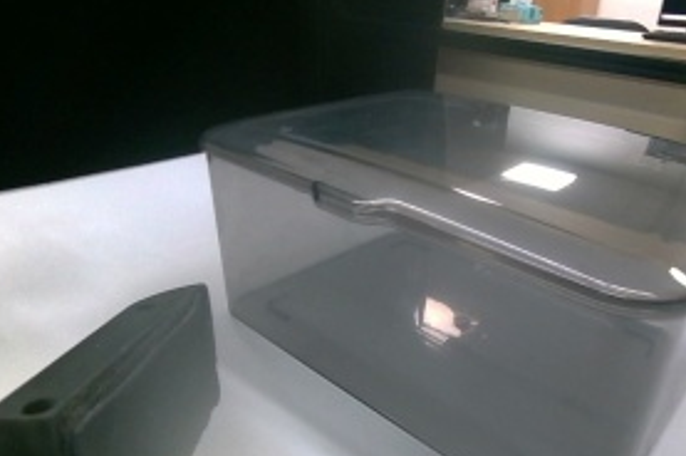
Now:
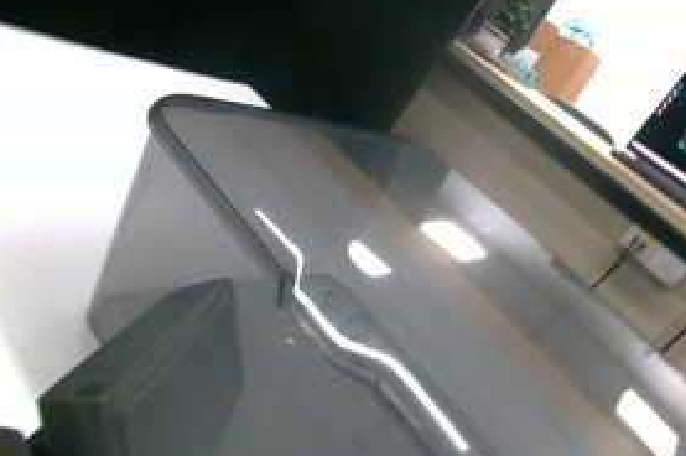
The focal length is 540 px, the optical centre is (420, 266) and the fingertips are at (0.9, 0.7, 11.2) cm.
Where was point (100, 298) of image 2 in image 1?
[235, 300]
